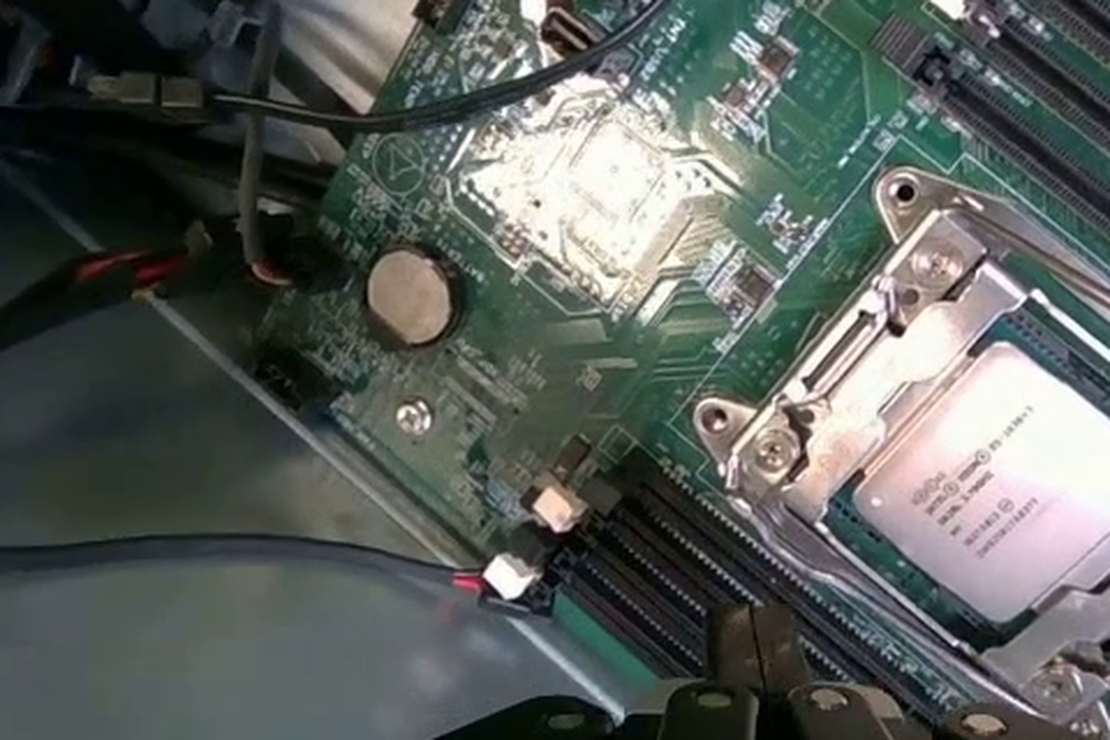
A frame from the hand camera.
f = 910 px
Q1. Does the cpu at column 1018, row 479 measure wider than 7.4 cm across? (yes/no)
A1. no

